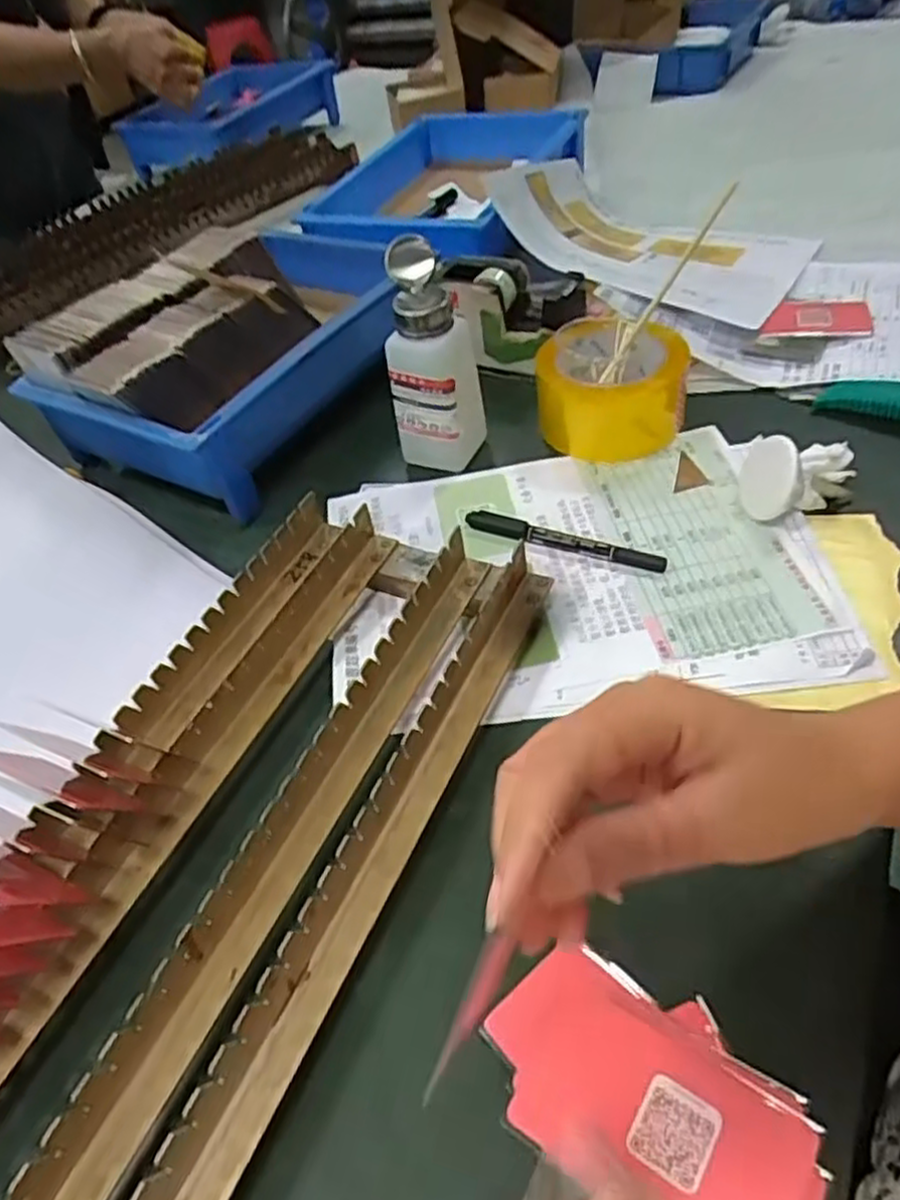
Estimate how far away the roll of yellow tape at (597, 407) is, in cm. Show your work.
Opposite edges: (536, 390), (685, 390)
Physical span ≈ 11.1 cm
Span in pixels = 685 - 536 = 149 px
Focal length ≈ 760 px
Depth = focal length × physical span / span in pixels = 760 × 11.1 / 149 = 56.6 cm
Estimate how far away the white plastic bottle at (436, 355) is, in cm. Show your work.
Opposite edges: (410, 235), (449, 473)
Physical span ≈ 17.1 cm
Span in pixels = √((449 - 410)² + (473 - 235)²) = 241 px
Depth = focal length × physical span / span in pixels = 760 × 17.1 / 241 = 53.9 cm
